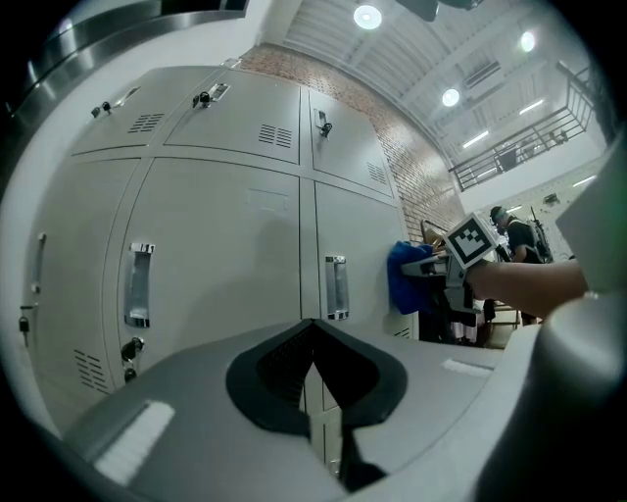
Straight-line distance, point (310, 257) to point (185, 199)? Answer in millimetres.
210 mm
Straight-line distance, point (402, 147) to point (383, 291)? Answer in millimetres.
2740 mm
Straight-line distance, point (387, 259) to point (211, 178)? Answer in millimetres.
373 mm
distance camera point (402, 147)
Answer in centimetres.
193.6 cm
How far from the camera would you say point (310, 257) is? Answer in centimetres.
23.4 cm
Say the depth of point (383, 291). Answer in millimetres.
286 mm
